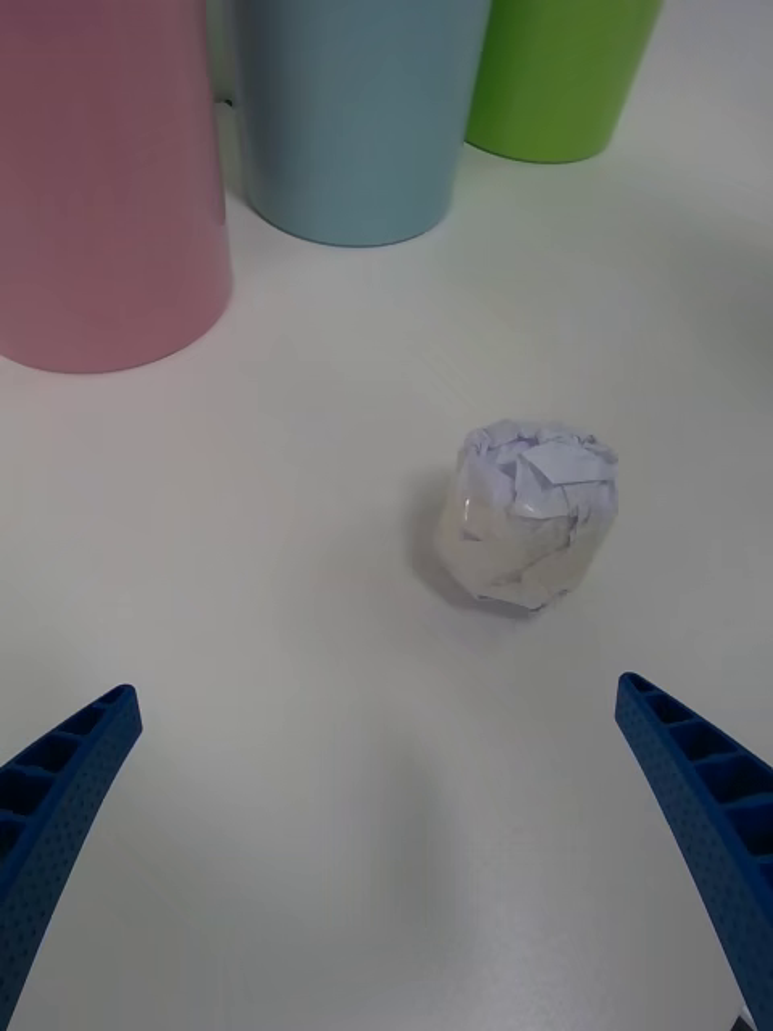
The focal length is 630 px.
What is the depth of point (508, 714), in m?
0.252
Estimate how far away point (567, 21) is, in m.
0.417
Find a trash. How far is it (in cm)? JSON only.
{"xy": [516, 513], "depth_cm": 23.5}
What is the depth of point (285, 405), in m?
0.342
